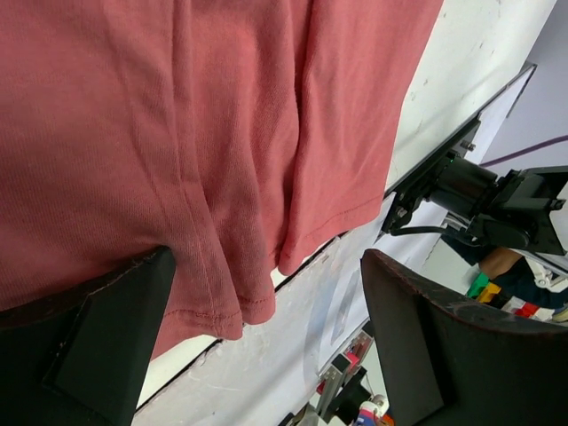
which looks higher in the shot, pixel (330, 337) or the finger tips the finger tips
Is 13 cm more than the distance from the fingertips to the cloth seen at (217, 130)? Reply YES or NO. YES
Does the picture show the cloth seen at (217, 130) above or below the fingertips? above
